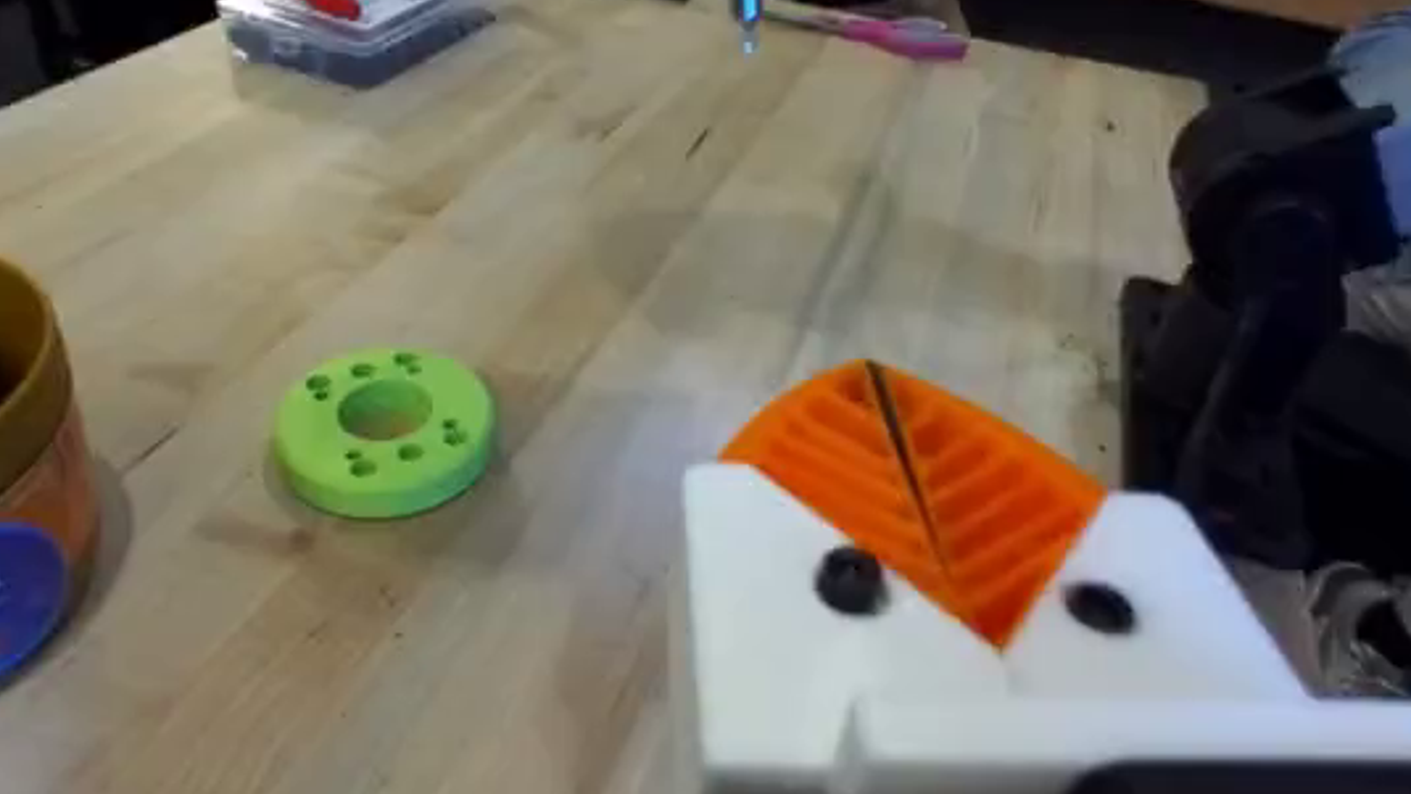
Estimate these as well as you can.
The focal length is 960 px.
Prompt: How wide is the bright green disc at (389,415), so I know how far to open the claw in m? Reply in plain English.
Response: 0.085 metres or so.

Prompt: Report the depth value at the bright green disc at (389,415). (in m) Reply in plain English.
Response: Maybe 0.410 metres.

